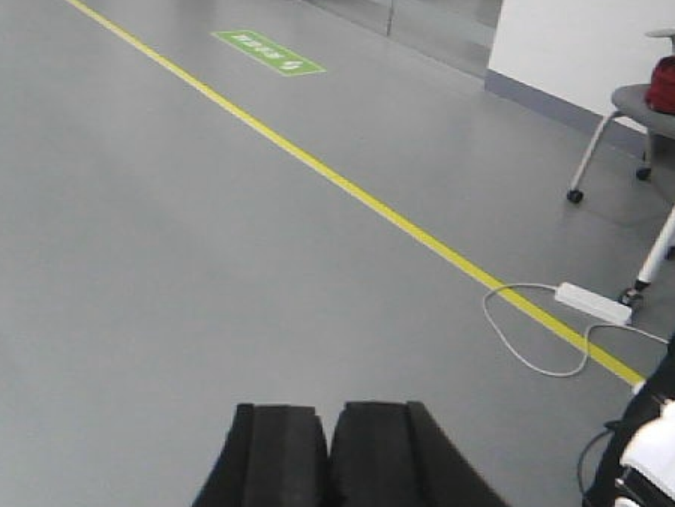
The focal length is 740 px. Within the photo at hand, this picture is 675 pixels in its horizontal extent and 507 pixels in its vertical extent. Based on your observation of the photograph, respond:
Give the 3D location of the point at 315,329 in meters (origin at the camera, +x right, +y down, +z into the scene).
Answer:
(-0.057, 0.198, 1.908)

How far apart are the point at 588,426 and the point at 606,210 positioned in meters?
1.263

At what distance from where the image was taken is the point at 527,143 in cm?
327.9

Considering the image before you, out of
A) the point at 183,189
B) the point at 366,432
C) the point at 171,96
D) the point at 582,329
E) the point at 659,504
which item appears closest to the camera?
the point at 366,432

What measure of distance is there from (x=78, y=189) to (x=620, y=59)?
2.313 metres

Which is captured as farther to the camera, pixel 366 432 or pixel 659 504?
pixel 659 504

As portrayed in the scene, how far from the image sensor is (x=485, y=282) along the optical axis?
2.221 metres

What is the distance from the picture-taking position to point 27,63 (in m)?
3.291

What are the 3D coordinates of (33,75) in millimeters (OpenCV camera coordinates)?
(-1307, -766, 3175)

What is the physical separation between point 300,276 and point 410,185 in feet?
2.630

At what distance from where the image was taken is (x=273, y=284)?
2.061 meters

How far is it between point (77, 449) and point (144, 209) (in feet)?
3.324

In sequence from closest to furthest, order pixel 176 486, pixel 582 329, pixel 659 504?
1. pixel 659 504
2. pixel 176 486
3. pixel 582 329

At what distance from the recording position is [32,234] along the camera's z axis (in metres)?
2.105

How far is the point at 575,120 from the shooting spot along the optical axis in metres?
3.489

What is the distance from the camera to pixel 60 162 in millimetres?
2517

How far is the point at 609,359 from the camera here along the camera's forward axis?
1.977 metres

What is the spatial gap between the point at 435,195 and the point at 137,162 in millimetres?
1077

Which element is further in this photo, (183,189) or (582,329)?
(183,189)

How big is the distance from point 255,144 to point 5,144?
2.936 ft

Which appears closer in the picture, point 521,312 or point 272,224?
point 521,312

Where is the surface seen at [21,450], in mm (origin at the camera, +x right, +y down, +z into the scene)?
(-621, 389, 1445)

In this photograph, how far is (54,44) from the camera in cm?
357.5
